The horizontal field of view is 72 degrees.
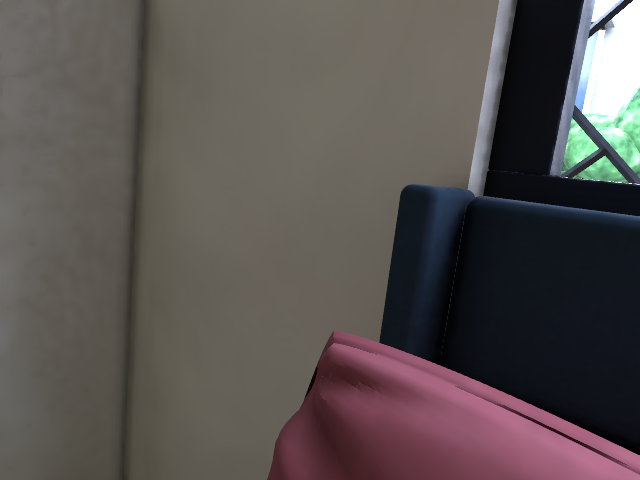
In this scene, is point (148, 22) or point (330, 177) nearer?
point (330, 177)

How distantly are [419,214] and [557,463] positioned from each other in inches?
9.84

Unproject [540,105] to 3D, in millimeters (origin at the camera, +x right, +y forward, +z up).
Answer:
(248, 497, 151)

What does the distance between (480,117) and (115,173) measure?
2.475 feet

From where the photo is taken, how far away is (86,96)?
86.2 centimetres

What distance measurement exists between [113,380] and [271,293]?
21.84 inches

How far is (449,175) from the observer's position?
0.52 m

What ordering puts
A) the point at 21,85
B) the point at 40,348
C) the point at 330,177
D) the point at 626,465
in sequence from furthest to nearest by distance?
1. the point at 40,348
2. the point at 21,85
3. the point at 330,177
4. the point at 626,465

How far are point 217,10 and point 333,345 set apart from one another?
2.267 feet

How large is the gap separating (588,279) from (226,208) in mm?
572

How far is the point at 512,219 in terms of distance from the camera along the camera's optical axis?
0.41m

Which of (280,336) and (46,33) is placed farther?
(46,33)

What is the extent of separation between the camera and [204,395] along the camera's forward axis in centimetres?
85.4

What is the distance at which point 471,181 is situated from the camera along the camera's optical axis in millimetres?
508

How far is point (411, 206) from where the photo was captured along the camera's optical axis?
0.41 m

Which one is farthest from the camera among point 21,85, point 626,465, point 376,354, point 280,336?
point 21,85

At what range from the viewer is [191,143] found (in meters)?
0.83

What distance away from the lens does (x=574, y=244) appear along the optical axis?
14.97 inches

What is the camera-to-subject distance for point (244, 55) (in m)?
0.73

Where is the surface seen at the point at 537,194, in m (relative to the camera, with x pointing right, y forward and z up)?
(0.248, 0.503, 0.052)

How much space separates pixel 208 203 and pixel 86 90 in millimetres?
339

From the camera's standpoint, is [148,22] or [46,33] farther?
[148,22]

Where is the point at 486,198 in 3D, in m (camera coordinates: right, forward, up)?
(0.164, 0.435, 0.041)
